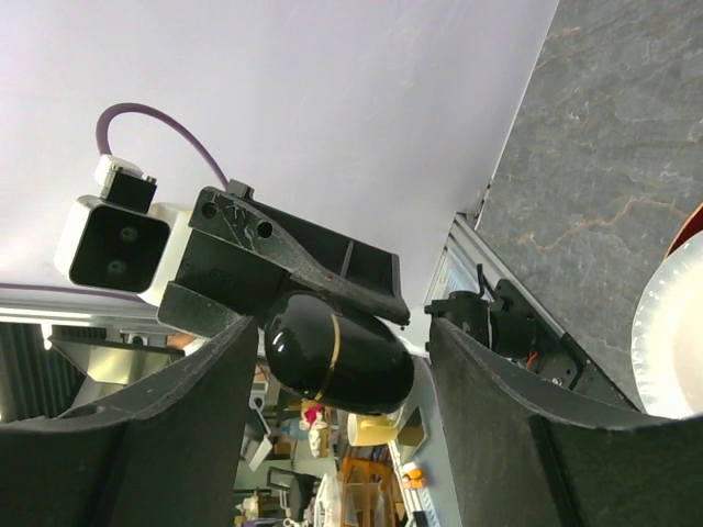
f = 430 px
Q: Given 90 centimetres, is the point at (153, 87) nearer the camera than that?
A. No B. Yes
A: B.
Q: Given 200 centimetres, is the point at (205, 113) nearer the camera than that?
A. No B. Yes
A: B.
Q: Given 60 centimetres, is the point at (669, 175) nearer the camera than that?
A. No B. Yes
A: B.
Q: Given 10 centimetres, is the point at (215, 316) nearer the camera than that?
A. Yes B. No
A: B.
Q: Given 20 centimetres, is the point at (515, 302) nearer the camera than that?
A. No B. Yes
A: A.
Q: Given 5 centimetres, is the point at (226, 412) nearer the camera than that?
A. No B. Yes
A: A.
